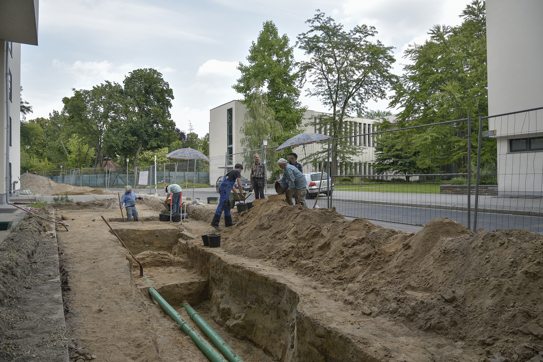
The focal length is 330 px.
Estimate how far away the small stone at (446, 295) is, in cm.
285.2
